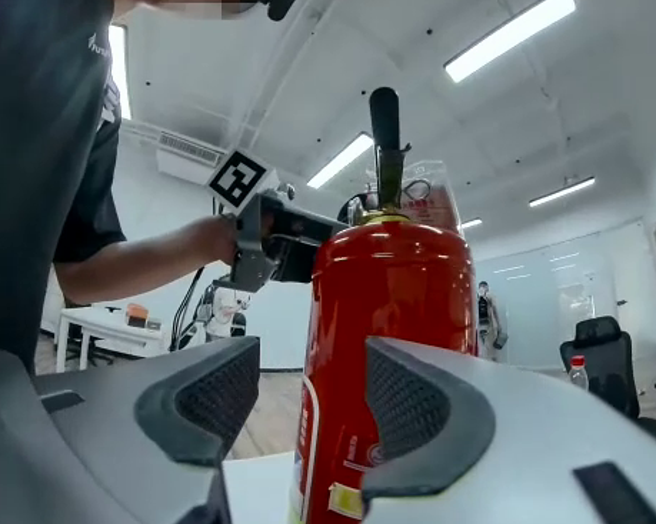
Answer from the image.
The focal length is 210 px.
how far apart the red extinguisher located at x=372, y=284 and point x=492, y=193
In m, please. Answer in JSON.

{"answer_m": 5.70}

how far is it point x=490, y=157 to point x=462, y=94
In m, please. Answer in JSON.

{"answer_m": 1.63}

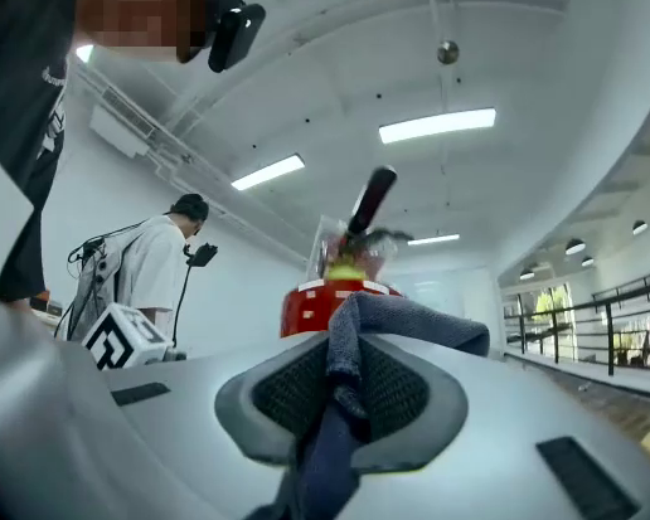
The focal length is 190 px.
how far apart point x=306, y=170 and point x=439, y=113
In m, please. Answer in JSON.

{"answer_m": 2.66}

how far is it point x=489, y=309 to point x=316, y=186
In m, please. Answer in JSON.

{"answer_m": 5.35}

